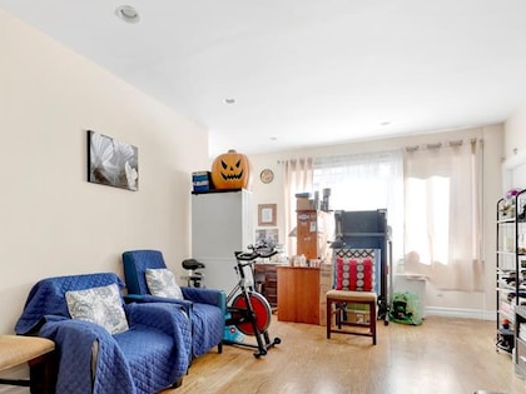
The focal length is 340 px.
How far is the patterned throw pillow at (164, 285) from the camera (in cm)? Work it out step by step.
Endpoints: (146, 286), (180, 286)
Real span ≈ 31.3 cm
Span in the image = 180 − 146 = 34 px
Depth = focal length × real span ÷ span in the image = 340 × 31.3 ÷ 34 = 313.0 cm
